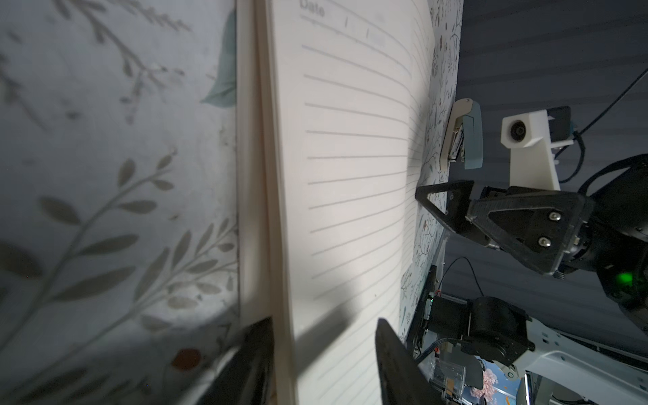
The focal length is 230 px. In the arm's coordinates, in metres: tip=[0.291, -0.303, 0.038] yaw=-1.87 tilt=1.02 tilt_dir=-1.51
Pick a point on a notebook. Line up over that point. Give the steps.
Notebook: at (334, 69)
Where the gripper would land: (312, 325)
Gap right in the picture ~ 0.007 m
Gap up in the picture ~ 0.097 m
Picture right, in the arm's axes = (cos(yaw), sin(yaw)) = (cos(-1.87), sin(-1.87)) = (-0.295, -0.956)
Picture up, in the arm's axes = (-sin(yaw), cos(yaw)) = (0.956, -0.295)
Move = gap right * picture right + gap up * picture up = 0.007 * (-0.295, -0.956) + 0.097 * (0.956, -0.295) = (0.091, -0.035) m
Target = tip + move = (0.291, -0.303) + (0.091, -0.035) = (0.382, -0.338) m
Length of the move = sqrt(0.091**2 + (-0.035)**2) = 0.097 m
Lined up before the move (within 0.02 m)? 0.097 >= 0.02, so no
